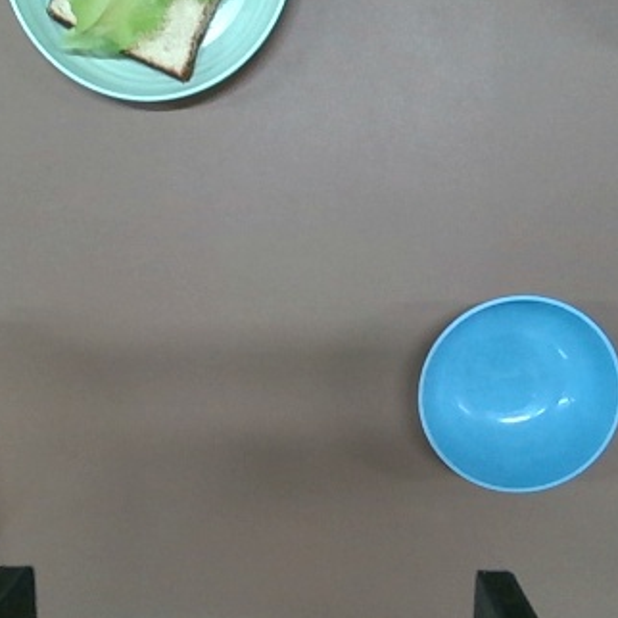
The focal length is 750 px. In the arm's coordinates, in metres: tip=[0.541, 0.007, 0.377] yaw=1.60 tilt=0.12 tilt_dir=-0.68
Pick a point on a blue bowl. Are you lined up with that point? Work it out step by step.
Blue bowl: at (522, 375)
Where the gripper would land: (334, 295)
Offset right in the picture ≈ 0.134 m
Offset up in the picture ≈ -0.058 m
Picture right, in the arm's axes = (cos(yaw), sin(yaw)) = (cos(1.60), sin(1.60)) = (-0.029, 1.000)
Picture up, in the arm's axes = (-sin(yaw), cos(yaw)) = (-1.000, -0.029)
Move = offset right × picture right + offset up × picture up = 0.134 × (-0.029, 1.000) + (-0.058) × (-1.000, -0.029) = (0.054, 0.136) m
New position = tip + move = (0.541, 0.007) + (0.054, 0.136) = (0.595, 0.143) m
Distance to move = √(0.054² + 0.136²) = 0.146 m
Lined up (within 0.02 m)? 0.146 ≥ 0.02, so no
